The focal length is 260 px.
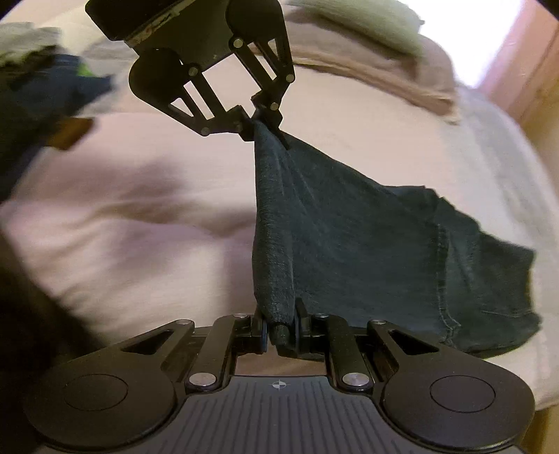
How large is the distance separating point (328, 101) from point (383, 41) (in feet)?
1.043

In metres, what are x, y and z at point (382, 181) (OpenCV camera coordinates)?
(0.218, -0.137, 0.482)

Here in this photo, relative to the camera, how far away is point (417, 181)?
0.500 m

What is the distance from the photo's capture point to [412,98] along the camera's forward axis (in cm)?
65.9

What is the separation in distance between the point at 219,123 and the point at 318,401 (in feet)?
0.871

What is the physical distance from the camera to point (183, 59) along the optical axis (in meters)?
0.178

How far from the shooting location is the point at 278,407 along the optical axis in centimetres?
5.1

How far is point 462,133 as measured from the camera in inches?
26.46

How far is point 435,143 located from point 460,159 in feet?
0.311

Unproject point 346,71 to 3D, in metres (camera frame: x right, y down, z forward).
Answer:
(0.226, -0.564, 0.663)

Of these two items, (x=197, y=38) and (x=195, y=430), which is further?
(x=197, y=38)

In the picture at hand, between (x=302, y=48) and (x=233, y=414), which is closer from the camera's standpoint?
(x=233, y=414)

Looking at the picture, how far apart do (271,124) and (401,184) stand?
350 mm

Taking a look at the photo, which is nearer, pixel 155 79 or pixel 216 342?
pixel 216 342

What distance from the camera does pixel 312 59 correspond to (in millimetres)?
657

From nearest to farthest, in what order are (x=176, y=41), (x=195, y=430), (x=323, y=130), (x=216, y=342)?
(x=195, y=430)
(x=216, y=342)
(x=176, y=41)
(x=323, y=130)

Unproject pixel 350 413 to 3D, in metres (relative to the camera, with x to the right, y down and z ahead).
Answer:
(0.017, 0.036, 0.047)

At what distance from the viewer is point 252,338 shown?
0.302ft

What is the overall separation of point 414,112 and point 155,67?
0.790m

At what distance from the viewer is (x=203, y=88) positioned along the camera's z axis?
8.28 inches

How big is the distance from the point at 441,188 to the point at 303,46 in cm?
58.4

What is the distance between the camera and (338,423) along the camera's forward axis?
4.5 centimetres

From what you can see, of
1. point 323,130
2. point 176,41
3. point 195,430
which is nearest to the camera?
point 195,430
